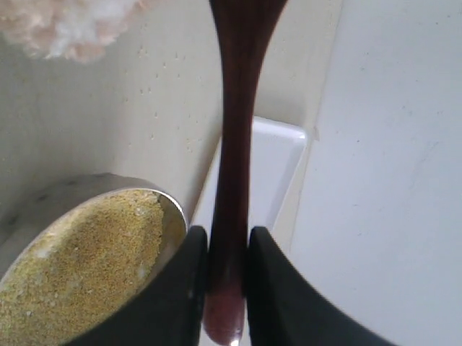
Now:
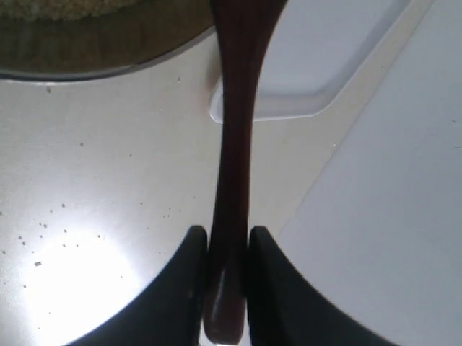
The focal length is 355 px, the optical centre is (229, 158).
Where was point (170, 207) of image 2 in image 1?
out of view
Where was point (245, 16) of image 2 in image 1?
moved
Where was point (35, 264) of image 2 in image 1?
out of view
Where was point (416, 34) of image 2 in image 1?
[300, 213]
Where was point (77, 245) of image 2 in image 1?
out of view
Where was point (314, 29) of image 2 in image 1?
hidden
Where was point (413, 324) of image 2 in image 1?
out of view
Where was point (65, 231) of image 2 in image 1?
out of view
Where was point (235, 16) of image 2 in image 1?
moved
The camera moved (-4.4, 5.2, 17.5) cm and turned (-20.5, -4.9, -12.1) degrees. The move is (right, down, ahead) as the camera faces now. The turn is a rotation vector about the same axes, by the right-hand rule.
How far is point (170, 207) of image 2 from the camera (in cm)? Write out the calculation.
Match in image 1: out of view, so can't triangulate
Estimated depth ≈ 37.3 cm
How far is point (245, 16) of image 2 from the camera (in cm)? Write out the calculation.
Match in image 1: it moved, so can't triangulate
Estimated depth ≈ 9.1 cm
